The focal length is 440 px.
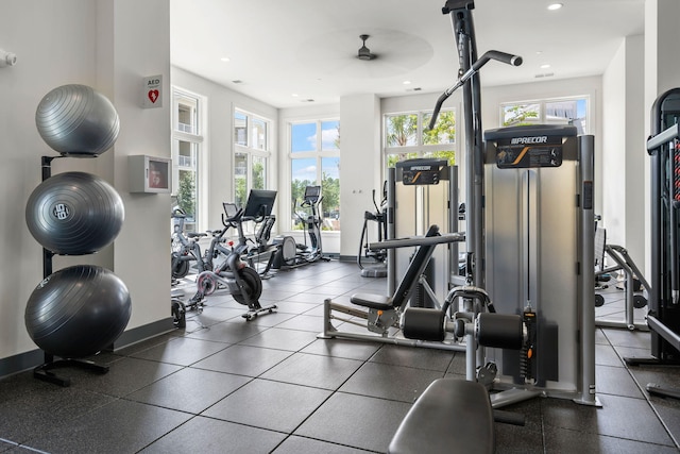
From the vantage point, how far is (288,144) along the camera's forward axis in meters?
11.2

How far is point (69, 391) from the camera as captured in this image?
109 inches

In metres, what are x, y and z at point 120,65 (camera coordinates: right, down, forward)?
(-1.80, -1.32, 3.61)

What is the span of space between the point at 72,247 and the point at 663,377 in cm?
396

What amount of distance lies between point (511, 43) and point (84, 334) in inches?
264

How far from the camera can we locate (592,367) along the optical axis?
247 cm

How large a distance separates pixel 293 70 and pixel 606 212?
6.19m

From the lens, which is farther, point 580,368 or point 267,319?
point 267,319

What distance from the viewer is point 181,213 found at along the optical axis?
6992 millimetres

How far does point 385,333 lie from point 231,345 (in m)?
1.31

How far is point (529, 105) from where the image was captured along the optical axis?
9156 mm

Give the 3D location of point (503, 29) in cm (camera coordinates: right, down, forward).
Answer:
(229, -277, 618)

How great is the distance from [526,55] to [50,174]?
706 centimetres

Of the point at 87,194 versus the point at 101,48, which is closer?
the point at 87,194

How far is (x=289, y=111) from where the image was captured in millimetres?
11008

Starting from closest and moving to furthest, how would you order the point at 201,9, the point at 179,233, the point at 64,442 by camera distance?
the point at 64,442, the point at 201,9, the point at 179,233

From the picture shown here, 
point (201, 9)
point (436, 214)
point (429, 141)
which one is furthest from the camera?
point (429, 141)

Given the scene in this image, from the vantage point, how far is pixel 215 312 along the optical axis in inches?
195

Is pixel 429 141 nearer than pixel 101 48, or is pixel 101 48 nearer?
pixel 101 48

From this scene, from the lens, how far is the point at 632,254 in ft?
21.1

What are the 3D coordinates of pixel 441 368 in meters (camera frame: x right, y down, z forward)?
(0.73, 1.01, 3.15)

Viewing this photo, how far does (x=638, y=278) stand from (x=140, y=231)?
441 cm

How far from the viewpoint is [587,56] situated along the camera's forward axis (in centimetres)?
734
